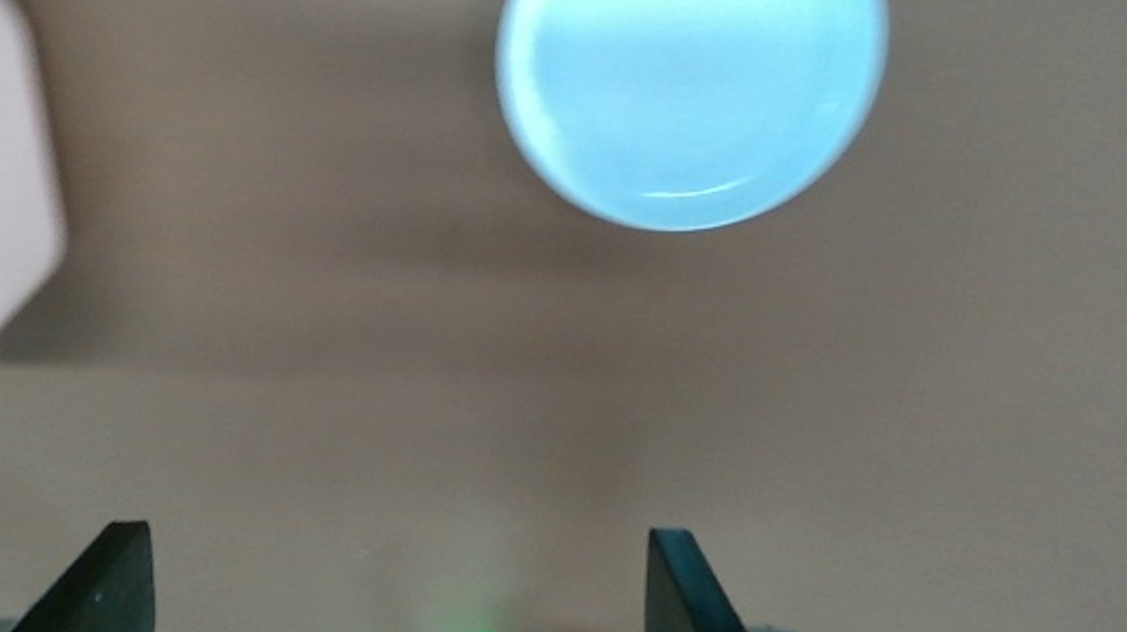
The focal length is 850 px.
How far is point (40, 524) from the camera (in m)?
0.611
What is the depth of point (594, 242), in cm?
48.5
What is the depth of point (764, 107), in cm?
44.2
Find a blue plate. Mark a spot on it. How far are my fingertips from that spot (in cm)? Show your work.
Where the fingertips would meet: pixel (407, 548), depth ≈ 16.4 cm
Blue plate: pixel (692, 40), depth ≈ 43.1 cm
Forward = object depth - fingertip depth = 43.1 - 16.4 = 26.7 cm
Right of the fingertips ≈ 12.8 cm
Down from the fingertips ≈ -16.3 cm
Distance = √(forward² + right² + down²) = √(26.7² + 12.8² + (-16.3)²) = 33.8 cm
